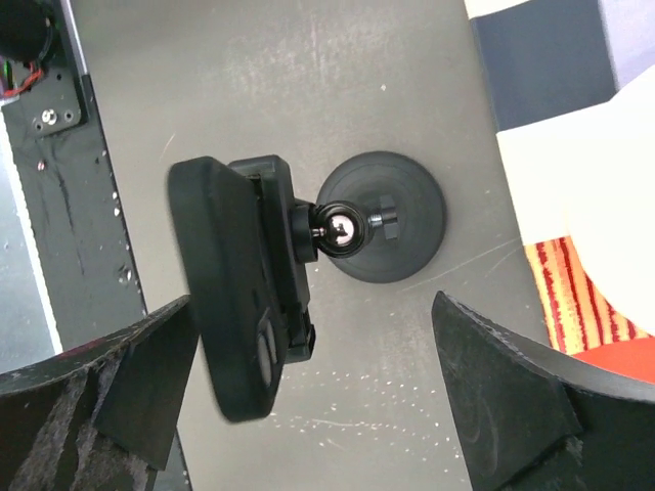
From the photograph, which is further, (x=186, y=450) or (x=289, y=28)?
(x=186, y=450)

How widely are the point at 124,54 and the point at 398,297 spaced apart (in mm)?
356

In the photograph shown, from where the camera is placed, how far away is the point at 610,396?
0.198ft

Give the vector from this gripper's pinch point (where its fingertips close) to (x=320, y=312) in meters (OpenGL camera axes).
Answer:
(-0.002, -0.039, -0.223)

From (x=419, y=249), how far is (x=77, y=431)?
0.29 metres

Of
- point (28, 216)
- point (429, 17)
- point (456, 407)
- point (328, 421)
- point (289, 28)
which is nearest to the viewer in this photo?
point (456, 407)

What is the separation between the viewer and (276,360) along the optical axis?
0.13 m

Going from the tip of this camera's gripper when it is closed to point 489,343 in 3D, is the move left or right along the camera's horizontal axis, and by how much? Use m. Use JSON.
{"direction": "right", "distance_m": 0.045}

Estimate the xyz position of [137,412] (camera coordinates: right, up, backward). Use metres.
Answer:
(-0.047, -0.041, -0.099)

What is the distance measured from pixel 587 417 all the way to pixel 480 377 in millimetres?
43

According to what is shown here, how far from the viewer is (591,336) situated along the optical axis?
1.022 feet

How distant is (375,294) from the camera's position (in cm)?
35.8

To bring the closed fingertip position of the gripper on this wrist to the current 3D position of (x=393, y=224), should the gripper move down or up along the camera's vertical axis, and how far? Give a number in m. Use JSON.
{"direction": "up", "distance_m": 0.032}

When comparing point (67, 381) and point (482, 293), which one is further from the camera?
point (482, 293)

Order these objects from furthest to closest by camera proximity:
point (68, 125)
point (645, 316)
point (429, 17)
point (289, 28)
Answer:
point (68, 125)
point (289, 28)
point (429, 17)
point (645, 316)

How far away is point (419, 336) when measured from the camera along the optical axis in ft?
1.16

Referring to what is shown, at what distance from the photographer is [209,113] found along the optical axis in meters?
0.38

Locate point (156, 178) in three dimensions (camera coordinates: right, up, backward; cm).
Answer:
(-17.1, 7.0, -39.9)

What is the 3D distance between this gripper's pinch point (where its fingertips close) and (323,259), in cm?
21.7

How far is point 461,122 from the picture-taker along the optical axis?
32.5 cm

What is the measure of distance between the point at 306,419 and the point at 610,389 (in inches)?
14.04

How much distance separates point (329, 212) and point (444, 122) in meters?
0.20

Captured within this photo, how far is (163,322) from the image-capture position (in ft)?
0.38

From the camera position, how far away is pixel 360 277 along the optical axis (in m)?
0.35

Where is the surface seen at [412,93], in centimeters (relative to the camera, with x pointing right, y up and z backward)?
(7.1, 12.9, -33.2)

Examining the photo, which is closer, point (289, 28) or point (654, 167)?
point (654, 167)

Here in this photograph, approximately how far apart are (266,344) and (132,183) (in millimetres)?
349
